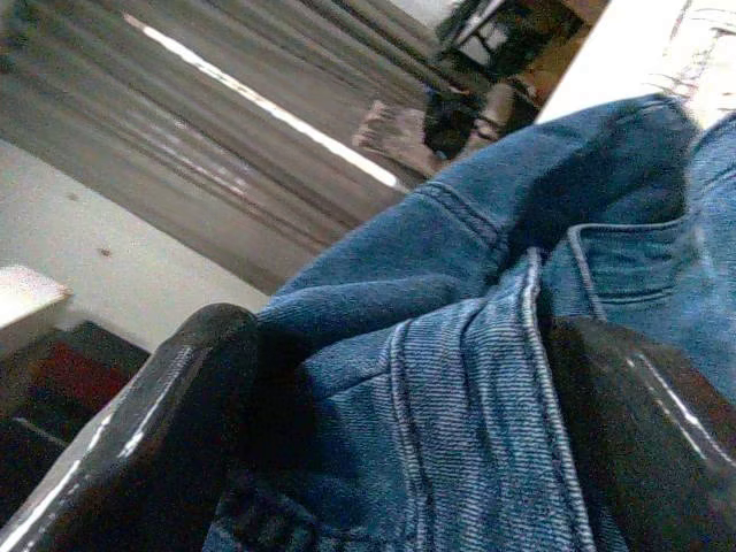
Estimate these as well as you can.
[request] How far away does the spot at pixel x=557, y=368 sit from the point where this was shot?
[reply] about 9.3 centimetres
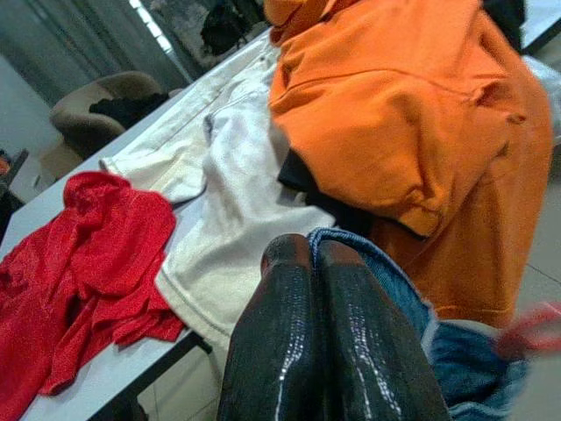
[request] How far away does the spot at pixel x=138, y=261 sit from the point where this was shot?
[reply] about 37.4 centimetres
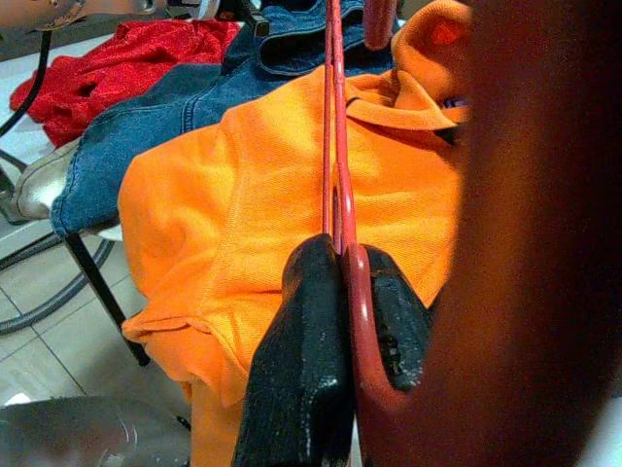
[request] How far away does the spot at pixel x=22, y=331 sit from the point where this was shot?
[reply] about 105.2 centimetres
